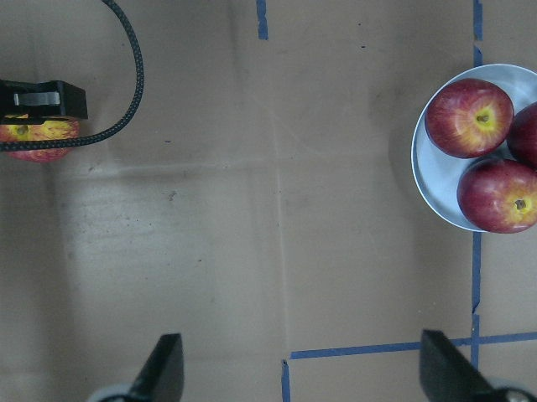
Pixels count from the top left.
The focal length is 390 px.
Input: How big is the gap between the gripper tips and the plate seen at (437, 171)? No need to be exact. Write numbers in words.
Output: thirty-four centimetres
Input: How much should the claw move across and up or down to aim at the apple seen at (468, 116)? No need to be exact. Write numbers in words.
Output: right: eighteen centimetres, up: twelve centimetres
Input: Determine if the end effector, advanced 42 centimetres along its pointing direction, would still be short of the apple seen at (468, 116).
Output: no
